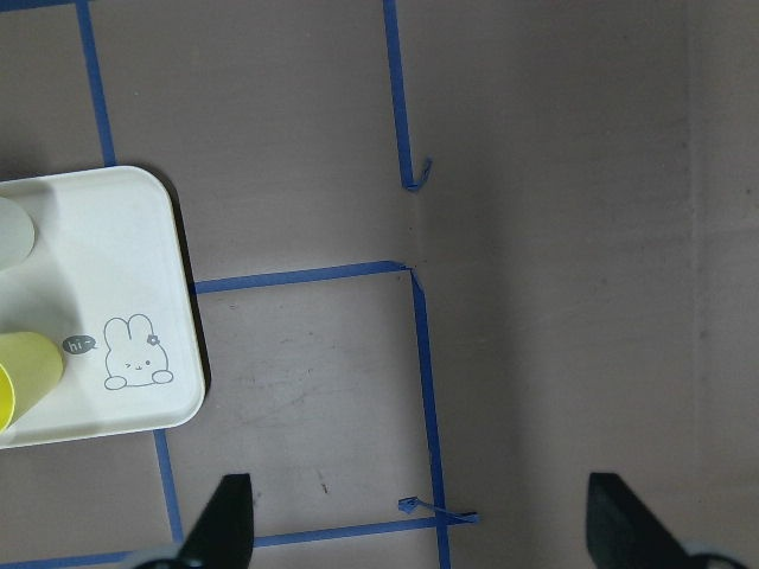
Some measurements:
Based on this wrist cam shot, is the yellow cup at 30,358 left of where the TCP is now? Yep.
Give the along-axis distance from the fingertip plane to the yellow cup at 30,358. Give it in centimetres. 26.3 centimetres.
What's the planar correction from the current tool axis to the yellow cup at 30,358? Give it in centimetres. Left: 28.9 centimetres, down: 2.9 centimetres.
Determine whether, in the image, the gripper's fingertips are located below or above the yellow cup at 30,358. Below.
